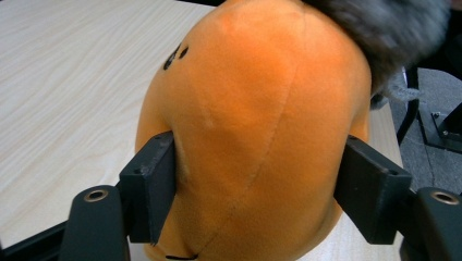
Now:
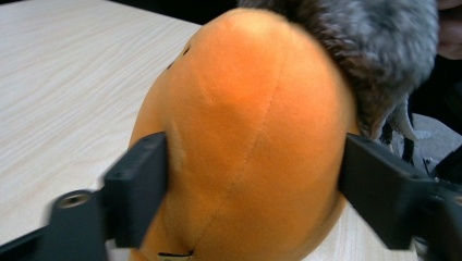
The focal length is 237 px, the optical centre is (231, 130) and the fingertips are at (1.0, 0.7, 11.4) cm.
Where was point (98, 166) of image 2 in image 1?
[107, 158]
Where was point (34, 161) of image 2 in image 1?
[47, 160]
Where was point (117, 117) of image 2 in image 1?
[117, 109]
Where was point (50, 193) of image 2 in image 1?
[67, 187]
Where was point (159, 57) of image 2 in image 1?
[152, 41]
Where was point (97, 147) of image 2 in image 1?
[103, 140]
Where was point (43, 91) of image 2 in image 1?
[43, 92]
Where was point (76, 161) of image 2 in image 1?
[86, 156]
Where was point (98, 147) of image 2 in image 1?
[104, 140]
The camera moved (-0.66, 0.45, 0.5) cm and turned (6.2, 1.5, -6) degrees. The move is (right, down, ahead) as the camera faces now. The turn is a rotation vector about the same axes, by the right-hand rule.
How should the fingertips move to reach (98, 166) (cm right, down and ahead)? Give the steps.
Same point in image 1: (107, 158)
Lens distortion: small
Corrected for the turn = (107, 158) rotated by (-6.2, -1.5, 6) degrees = (93, 171)
Disparity in x = 93 - 98 = -5 px, too small to triangulate
Estimated depth ≈ 18.1 cm
Right of the camera = (x - centre x) * depth / focal length = (98 - 231) * 18.1 / 237 = -10.2 cm
Down from the camera = (y - centre y) * depth / focal length = (166 - 130) * 18.1 / 237 = 2.7 cm
Offset = (right, down, depth) - fingertips = (-10.2, 2.7, 18.1) - (1.0, 0.7, 11.4) = (-11.2, 2.0, 6.7) cm
Is that point where the fingertips would close? no
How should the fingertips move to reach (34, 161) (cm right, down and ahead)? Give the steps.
Same point in image 1: (47, 160)
Lens distortion: small
Corrected for the turn = (47, 160) rotated by (-6.2, -1.5, 6) degrees = (30, 167)
Disparity in y = 167 - 161 = 6 px, too small to triangulate
Estimated depth ≈ 17.7 cm
Right of the camera ≈ -14.9 cm
Down from the camera ≈ 2.3 cm
Offset = (right, down, depth) - fingertips = (-14.9, 2.3, 17.7) - (1.0, 0.7, 11.4) = (-15.9, 1.6, 6.3) cm
Is that point where the fingertips would close? no
